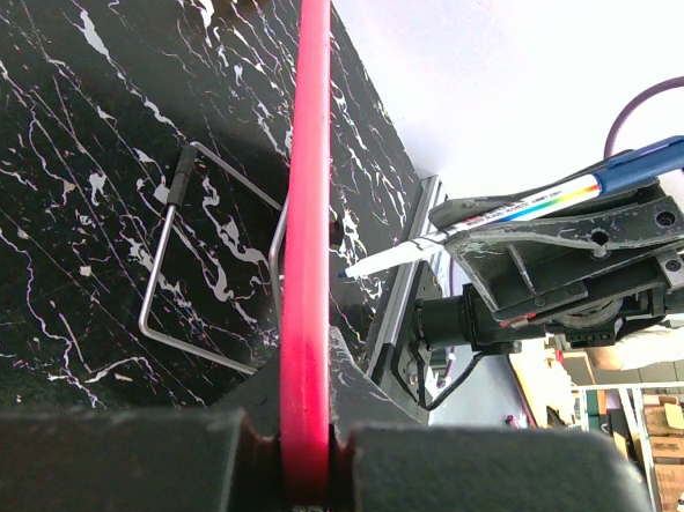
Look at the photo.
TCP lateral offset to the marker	146 millimetres to the right
